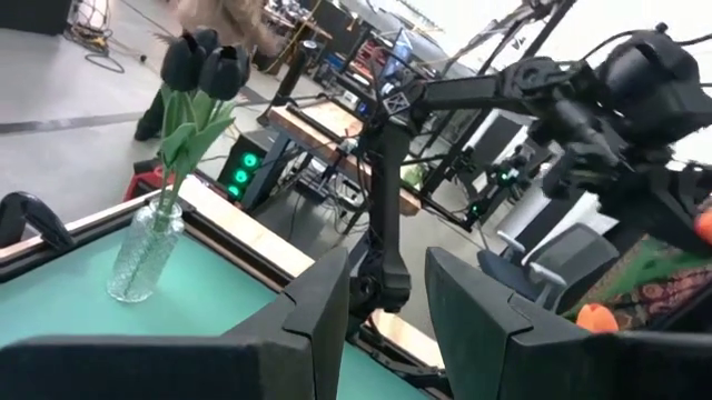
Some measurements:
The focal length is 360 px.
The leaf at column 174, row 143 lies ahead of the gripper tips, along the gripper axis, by 242 millimeters.
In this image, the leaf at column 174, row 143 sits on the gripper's left.
